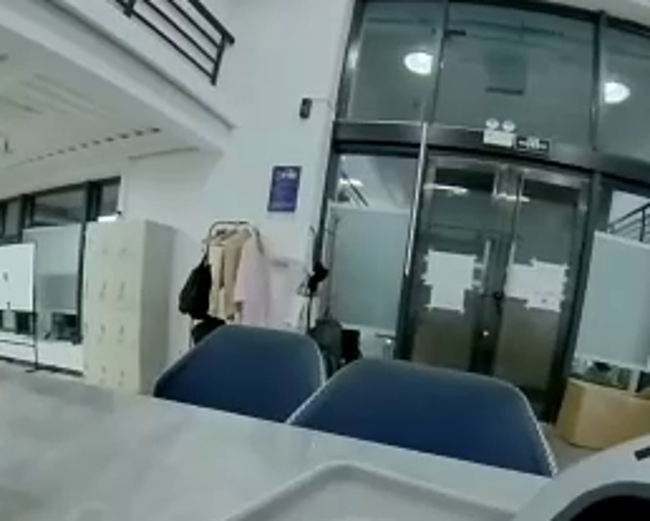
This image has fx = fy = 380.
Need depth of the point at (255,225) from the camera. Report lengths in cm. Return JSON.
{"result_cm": 394.6}
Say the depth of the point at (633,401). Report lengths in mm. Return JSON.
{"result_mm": 2396}
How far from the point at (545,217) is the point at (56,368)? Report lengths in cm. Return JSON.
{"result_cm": 605.3}
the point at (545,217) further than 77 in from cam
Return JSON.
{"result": true}
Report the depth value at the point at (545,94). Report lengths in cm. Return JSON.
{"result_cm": 368.1}
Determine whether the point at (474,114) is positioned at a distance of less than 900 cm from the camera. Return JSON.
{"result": true}
